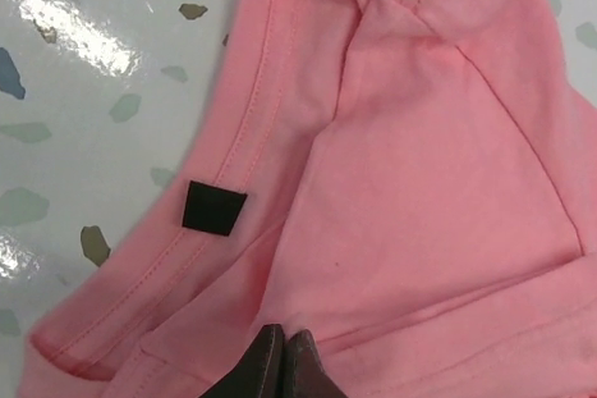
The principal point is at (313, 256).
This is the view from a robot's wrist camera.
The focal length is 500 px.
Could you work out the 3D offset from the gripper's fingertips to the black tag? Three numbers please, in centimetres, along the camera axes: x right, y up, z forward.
[-2.6, 4.1, 2.2]
